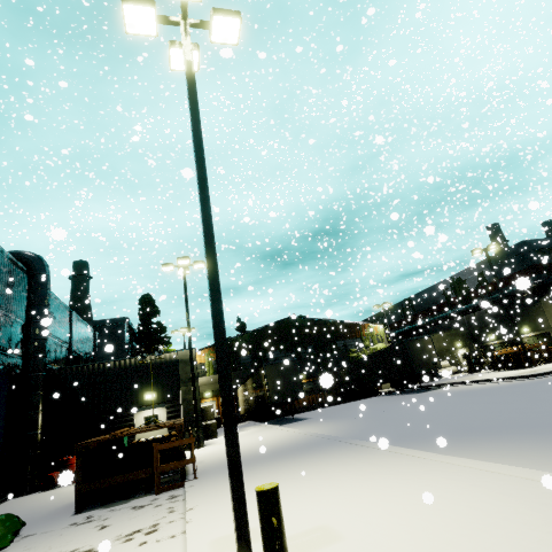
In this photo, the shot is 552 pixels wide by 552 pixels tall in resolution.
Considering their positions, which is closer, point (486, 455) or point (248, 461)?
point (486, 455)

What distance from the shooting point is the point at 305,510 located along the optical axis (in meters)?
6.48

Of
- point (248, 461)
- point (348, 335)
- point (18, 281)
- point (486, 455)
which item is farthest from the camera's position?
point (348, 335)

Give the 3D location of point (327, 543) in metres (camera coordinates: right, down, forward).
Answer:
(0.69, 3.44, 4.99)

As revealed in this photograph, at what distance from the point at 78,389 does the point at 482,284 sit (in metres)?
38.6

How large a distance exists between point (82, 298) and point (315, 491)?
62094 mm

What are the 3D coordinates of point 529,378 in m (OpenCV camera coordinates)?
(15.92, 6.33, 22.66)

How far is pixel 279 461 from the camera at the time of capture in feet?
37.1

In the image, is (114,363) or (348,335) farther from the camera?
(348,335)

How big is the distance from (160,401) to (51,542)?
37.8 ft

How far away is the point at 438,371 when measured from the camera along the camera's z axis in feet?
142

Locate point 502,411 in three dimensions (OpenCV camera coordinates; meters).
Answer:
(8.41, 4.97, 13.56)

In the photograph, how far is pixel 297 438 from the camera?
50.7 feet

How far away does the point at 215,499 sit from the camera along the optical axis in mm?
8527

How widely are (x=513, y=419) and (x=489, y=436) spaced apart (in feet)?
7.79

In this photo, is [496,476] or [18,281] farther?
[18,281]

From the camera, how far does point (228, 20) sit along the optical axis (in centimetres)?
776

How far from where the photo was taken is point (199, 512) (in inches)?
306

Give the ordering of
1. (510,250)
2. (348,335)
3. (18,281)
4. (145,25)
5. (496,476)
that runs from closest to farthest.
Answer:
1. (496,476)
2. (145,25)
3. (18,281)
4. (510,250)
5. (348,335)

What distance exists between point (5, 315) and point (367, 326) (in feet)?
125

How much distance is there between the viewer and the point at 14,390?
18044mm

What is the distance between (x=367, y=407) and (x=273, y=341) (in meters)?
18.9

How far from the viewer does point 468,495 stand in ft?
18.2
